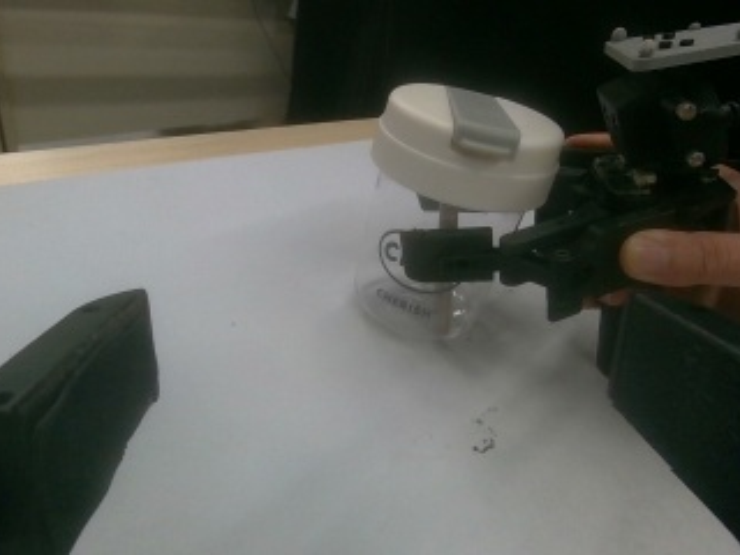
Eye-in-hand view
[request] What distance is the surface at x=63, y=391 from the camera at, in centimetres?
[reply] It's roughly 6.2cm from the lens.
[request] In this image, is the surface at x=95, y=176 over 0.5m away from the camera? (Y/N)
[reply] N
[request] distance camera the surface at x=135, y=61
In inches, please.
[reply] Somewhere near 55.3in.
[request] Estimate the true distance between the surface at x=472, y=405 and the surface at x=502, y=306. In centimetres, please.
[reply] Looks like 9.3cm.
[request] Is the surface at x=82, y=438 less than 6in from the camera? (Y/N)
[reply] Y
